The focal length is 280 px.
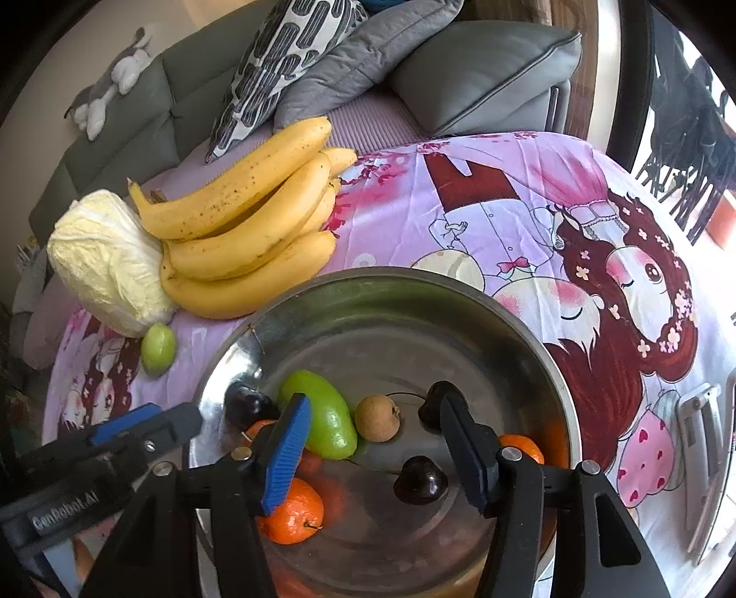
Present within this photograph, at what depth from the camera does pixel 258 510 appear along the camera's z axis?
6.1 centimetres

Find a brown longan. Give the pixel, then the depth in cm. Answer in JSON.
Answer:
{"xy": [377, 419], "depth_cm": 14.4}

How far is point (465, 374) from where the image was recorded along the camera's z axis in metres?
0.16

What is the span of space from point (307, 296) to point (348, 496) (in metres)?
0.13

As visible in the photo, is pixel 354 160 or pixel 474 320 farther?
pixel 354 160

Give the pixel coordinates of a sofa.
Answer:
[460,69]

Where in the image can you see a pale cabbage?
[106, 262]

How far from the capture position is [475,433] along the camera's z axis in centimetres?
8.4

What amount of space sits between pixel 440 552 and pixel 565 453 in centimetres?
8.8

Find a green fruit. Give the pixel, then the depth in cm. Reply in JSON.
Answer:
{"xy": [322, 414], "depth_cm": 14.2}

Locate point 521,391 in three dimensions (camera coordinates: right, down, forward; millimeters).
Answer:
(83, 38, 140)

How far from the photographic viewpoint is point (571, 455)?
0.10m

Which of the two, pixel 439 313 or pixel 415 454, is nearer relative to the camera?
pixel 415 454

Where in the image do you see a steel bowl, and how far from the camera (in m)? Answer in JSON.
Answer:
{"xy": [520, 331], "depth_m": 0.139}

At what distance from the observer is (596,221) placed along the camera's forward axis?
19.1 cm

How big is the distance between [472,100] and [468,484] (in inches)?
16.35

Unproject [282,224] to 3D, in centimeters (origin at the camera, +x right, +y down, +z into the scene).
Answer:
(-6.9, -7.5, 19.6)

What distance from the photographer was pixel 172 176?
20.85 inches

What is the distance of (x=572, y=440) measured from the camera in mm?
106

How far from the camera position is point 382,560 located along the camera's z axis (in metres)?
0.12

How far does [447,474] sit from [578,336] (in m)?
0.12

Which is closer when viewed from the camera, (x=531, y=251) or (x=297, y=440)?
(x=297, y=440)
